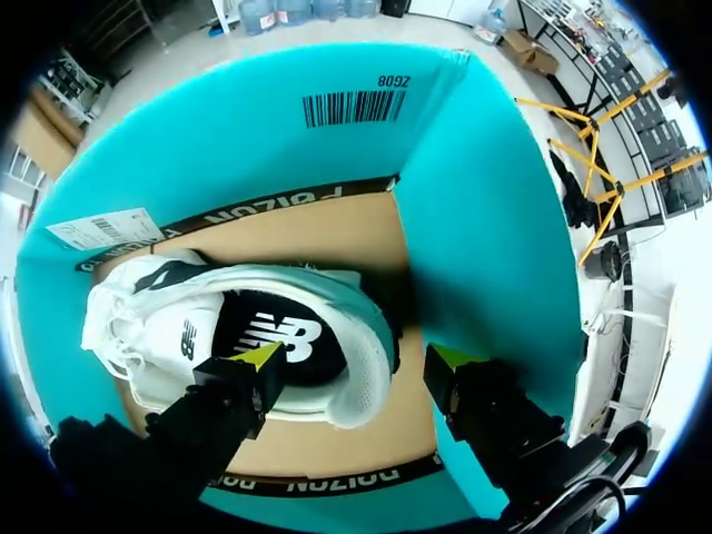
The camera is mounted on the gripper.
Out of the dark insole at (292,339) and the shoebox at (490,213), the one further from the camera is the dark insole.
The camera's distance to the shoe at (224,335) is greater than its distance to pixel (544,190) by 3 inches.
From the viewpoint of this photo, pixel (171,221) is 6 inches away.
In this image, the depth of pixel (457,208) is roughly 4 inches.
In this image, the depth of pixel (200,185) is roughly 4 inches.
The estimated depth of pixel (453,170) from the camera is 4 inches.
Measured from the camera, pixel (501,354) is 3 inches away.
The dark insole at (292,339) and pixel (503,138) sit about 6 inches from each other.
